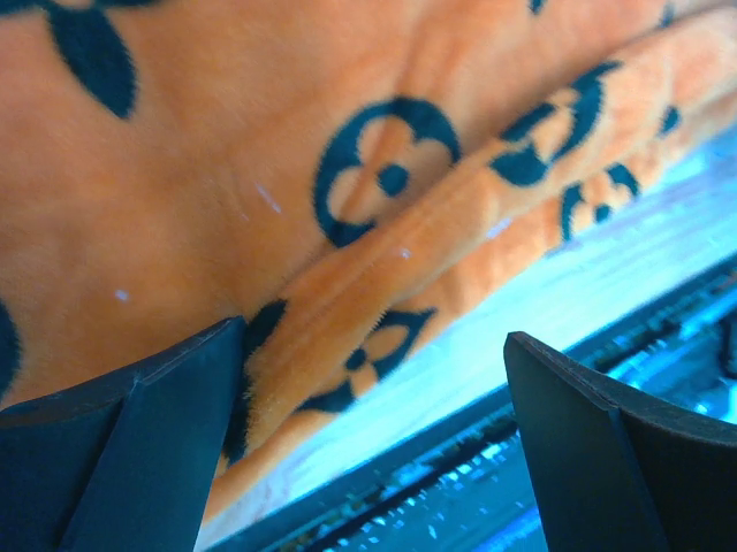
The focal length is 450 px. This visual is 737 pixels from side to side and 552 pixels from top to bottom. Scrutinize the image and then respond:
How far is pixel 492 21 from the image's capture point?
0.174 meters

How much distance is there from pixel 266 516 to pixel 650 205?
0.255m

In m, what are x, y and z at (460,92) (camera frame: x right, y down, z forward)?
(0.033, -0.073, 0.173)

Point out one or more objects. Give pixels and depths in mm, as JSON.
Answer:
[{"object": "pillowcase", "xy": [230, 173], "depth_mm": 139}]

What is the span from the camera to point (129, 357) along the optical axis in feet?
0.452

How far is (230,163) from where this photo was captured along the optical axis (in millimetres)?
138

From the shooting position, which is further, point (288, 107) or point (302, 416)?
point (302, 416)

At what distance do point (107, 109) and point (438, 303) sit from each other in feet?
0.436

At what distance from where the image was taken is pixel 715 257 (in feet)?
1.003

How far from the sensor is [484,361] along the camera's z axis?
0.709ft

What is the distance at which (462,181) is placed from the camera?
6.81 inches

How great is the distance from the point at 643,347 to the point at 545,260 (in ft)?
0.435

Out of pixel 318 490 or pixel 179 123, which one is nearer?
pixel 179 123

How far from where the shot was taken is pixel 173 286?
139 millimetres

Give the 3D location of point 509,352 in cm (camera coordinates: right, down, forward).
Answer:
(4.3, 2.4, 14.6)

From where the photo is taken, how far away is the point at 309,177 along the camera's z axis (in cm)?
15.2

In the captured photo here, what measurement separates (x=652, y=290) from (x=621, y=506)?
0.239 m

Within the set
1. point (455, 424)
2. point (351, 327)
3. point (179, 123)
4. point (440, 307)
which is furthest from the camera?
point (455, 424)
